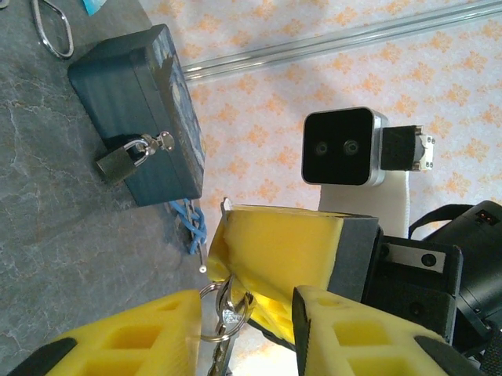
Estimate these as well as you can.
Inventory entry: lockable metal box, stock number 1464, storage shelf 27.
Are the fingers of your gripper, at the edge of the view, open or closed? Open, with a gap between them
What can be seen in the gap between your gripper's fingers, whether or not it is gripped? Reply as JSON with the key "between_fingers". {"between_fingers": "metal ring"}
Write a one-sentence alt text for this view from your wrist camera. Yellow gripper fingers near a metal ring, with a second robot arm and a dark, padlocked box on a grey surface beyond.
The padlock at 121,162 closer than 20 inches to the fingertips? Yep.
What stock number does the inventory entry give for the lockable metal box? The stock number given for the lockable metal box is 1464.
